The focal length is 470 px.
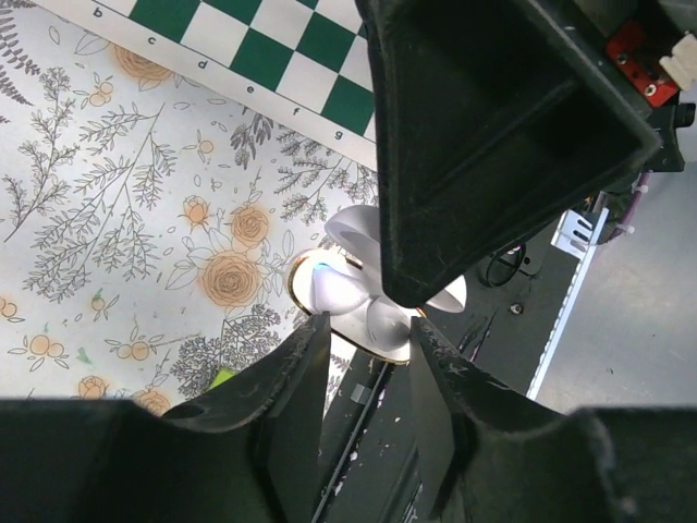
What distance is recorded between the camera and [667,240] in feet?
1.42

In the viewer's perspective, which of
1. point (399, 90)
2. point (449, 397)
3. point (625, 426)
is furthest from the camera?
point (399, 90)

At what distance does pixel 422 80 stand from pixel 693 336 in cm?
47.1

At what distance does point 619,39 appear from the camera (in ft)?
0.30

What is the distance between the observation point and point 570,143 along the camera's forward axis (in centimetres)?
10.5

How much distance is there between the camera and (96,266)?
0.33 meters

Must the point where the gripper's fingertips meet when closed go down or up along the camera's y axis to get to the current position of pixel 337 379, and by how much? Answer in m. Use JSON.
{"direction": "down", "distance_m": 0.070}

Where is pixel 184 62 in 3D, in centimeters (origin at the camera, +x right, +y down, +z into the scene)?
(-11.8, -14.3, 34.5)

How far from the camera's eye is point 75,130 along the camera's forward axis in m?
0.33

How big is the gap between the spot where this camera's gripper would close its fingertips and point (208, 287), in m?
0.22

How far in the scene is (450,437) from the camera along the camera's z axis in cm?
7.0

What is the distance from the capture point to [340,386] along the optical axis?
1.183 feet

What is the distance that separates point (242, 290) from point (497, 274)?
0.21 metres

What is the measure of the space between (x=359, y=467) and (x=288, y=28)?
0.34m

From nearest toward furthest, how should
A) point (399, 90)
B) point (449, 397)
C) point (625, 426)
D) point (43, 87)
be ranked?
point (625, 426), point (449, 397), point (399, 90), point (43, 87)

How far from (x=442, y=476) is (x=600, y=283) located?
0.40m

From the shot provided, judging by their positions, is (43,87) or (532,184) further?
(43,87)

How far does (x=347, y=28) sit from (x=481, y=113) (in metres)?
0.31

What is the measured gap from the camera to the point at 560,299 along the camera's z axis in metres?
0.40

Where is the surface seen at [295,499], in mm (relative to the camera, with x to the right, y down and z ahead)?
(-10, 45, 88)

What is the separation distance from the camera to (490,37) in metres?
0.10

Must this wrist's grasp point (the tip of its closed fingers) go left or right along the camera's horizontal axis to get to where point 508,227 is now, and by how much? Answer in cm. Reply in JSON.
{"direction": "right", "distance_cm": 3.5}

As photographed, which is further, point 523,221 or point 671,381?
point 671,381

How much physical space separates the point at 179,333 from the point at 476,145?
0.28 meters

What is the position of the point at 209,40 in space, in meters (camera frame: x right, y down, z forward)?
(-0.101, -0.162, 0.349)

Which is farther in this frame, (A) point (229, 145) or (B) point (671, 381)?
(B) point (671, 381)

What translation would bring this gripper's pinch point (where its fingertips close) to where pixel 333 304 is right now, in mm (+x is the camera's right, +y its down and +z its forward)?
(-11, -7, 0)
